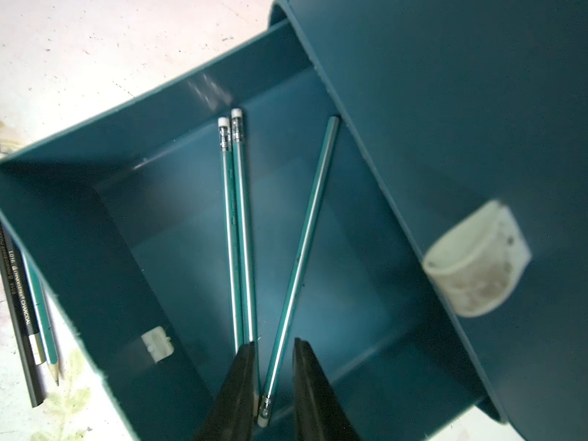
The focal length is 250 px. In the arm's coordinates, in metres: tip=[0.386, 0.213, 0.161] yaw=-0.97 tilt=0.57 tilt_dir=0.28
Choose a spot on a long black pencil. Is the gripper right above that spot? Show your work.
Long black pencil: at (4, 244)
Going straight down, the gripper lands at: (253, 308)
Offset right in the picture: about -0.195 m
Offset up in the picture: about 0.037 m
Picture right, in the arm's axes = (cos(yaw), sin(yaw)) = (cos(-0.97), sin(-0.97)) = (0.565, -0.825)
Picture up, in the arm's axes = (-sin(yaw), cos(yaw)) = (0.825, 0.565)
Move = offset right * picture right + offset up * picture up = -0.195 * (0.565, -0.825) + 0.037 * (0.825, 0.565) = (-0.080, 0.182) m
Target = tip + move = (0.386, 0.213) + (-0.080, 0.182) = (0.306, 0.395) m
Length of the move = sqrt((-0.080)^2 + 0.182^2) = 0.199 m
Lined up (within 0.02 m)? 0.199 >= 0.02, so no
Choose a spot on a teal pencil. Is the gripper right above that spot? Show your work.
Teal pencil: at (45, 331)
Going straight down, the gripper lands at: (253, 308)
Offset right in the picture: about -0.163 m
Offset up in the picture: about -0.031 m
Picture right, in the arm's axes = (cos(yaw), sin(yaw)) = (cos(-0.97), sin(-0.97)) = (0.565, -0.825)
Picture up, in the arm's axes = (-sin(yaw), cos(yaw)) = (0.825, 0.565)
Move = offset right * picture right + offset up * picture up = -0.163 * (0.565, -0.825) + (-0.031) * (0.825, 0.565) = (-0.118, 0.117) m
Target = tip + move = (0.386, 0.213) + (-0.118, 0.117) = (0.268, 0.330) m
Length of the move = sqrt((-0.118)^2 + 0.117^2) = 0.166 m
Lined up (within 0.02 m)? 0.166 >= 0.02, so no
